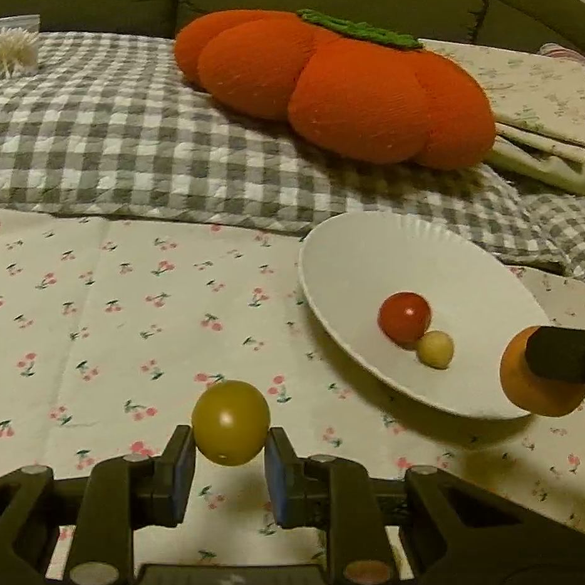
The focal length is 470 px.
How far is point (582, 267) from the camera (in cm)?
44.1
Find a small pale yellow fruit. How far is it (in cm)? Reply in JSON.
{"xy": [434, 349], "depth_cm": 29.4}
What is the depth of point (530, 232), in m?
0.427
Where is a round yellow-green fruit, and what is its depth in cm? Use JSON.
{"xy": [230, 430], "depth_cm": 14.4}
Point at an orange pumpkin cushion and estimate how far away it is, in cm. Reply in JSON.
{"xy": [337, 82], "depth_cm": 34.4}
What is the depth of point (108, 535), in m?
0.071
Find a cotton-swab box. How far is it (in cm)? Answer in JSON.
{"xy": [10, 48], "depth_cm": 43.9}
